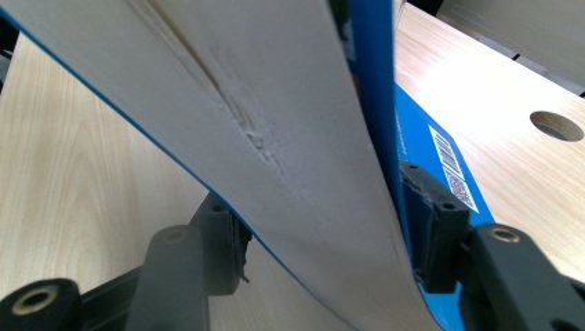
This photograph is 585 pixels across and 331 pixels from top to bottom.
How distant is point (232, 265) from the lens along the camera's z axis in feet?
0.248

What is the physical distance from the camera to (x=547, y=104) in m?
0.339

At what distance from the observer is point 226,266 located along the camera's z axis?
0.246ft

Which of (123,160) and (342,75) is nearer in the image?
(342,75)

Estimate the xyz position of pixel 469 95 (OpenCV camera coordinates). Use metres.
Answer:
(0.205, -0.081, 0.342)

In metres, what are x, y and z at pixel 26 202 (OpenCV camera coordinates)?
(-0.190, 0.026, 0.214)

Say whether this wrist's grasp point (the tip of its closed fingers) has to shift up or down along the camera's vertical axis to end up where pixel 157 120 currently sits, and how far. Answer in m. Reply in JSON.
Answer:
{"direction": "up", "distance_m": 0.018}

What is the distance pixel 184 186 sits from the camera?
0.232m

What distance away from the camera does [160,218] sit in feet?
0.697

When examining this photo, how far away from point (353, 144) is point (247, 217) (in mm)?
33

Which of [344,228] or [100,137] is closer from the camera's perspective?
[344,228]

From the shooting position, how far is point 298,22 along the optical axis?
0.052 m

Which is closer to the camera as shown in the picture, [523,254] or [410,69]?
[523,254]

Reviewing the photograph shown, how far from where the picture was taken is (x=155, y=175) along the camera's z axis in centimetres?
23.8

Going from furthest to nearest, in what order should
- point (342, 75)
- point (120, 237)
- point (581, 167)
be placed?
point (581, 167), point (120, 237), point (342, 75)

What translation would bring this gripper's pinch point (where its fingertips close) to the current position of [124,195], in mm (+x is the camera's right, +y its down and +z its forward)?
(-134, 13, 111)

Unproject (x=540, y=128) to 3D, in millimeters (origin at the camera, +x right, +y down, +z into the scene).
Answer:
(268, -40, 320)

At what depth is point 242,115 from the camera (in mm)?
61

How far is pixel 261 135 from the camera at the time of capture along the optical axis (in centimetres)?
6.3

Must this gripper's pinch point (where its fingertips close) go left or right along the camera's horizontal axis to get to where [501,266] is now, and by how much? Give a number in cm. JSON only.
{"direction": "right", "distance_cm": 3.2}

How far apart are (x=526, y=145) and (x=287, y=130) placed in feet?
1.053

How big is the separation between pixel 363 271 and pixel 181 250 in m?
0.050

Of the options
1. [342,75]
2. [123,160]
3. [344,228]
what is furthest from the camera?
[123,160]

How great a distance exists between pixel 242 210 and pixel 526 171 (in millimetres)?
290

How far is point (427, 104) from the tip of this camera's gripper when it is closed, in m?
0.267

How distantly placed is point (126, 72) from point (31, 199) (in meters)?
0.228
